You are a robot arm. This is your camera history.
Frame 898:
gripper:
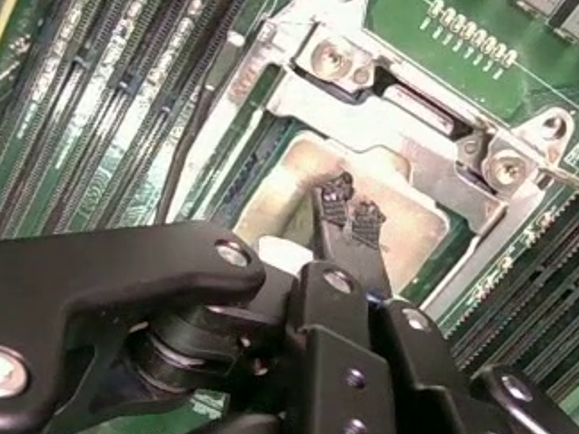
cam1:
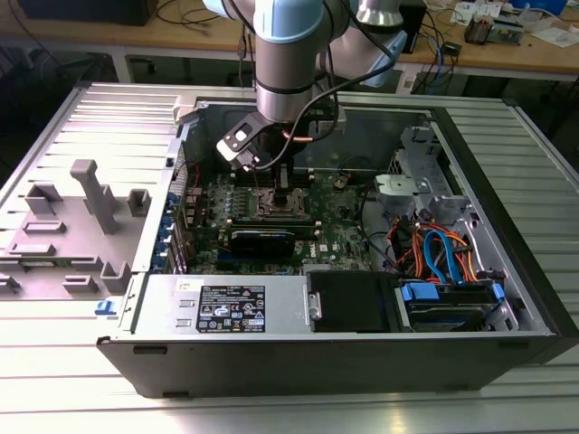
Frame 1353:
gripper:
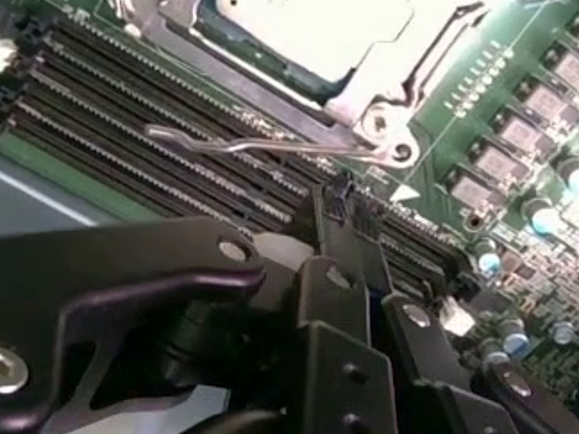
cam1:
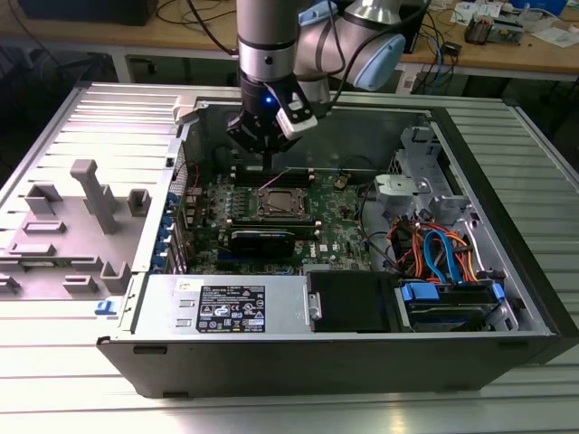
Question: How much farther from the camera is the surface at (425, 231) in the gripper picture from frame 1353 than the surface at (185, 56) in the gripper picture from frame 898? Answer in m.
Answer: 0.064 metres.

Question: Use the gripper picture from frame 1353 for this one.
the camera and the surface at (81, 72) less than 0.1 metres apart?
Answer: No.

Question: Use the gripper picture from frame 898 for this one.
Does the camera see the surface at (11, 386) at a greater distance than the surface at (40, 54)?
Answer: No.

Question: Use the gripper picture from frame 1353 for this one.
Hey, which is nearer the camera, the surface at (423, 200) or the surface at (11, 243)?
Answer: The surface at (11, 243).

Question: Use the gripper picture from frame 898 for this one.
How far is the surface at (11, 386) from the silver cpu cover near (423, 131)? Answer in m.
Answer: 0.107 metres.

